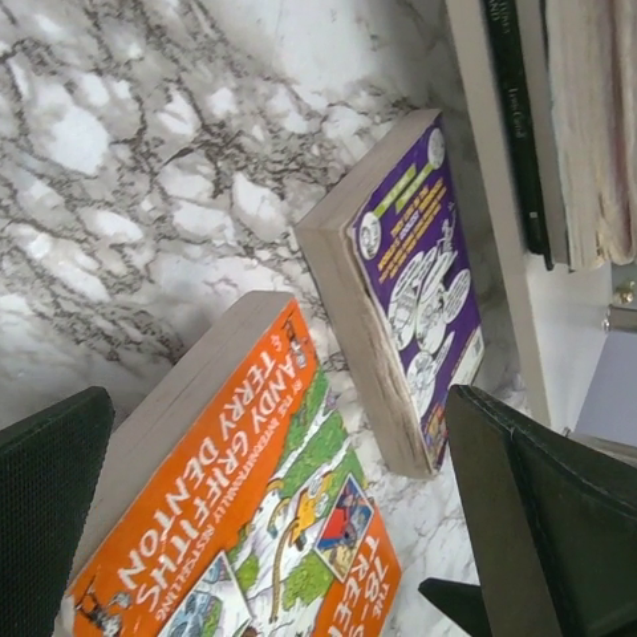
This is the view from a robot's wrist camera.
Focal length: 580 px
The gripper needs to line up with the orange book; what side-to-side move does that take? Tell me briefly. Roughly 1.4cm left.
